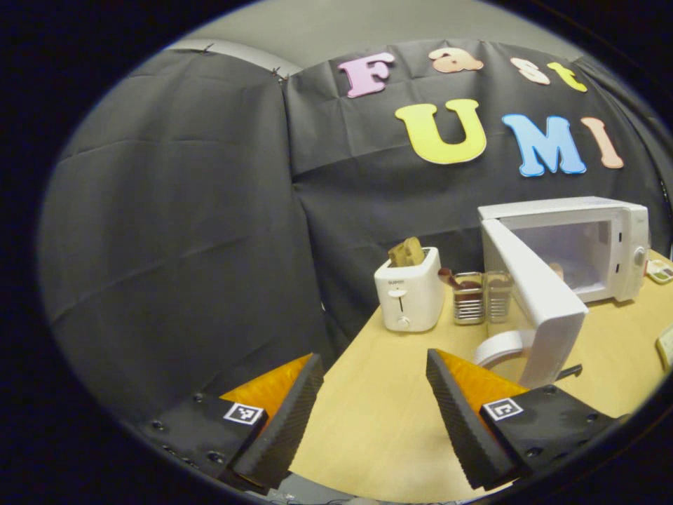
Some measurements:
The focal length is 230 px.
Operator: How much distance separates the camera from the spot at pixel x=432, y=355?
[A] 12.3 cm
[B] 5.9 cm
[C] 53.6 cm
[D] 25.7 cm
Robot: A
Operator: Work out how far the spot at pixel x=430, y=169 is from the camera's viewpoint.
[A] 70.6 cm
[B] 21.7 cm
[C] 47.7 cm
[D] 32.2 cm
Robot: A
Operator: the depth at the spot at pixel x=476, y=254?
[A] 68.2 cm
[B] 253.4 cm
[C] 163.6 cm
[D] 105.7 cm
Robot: A
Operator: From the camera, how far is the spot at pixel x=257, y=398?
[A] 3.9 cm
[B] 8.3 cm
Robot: B
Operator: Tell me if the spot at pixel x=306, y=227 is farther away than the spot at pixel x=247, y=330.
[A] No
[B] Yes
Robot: B
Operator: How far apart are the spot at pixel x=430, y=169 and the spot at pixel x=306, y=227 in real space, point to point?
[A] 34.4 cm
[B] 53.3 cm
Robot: B
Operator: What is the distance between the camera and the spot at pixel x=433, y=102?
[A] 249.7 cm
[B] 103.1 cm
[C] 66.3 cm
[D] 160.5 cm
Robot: C
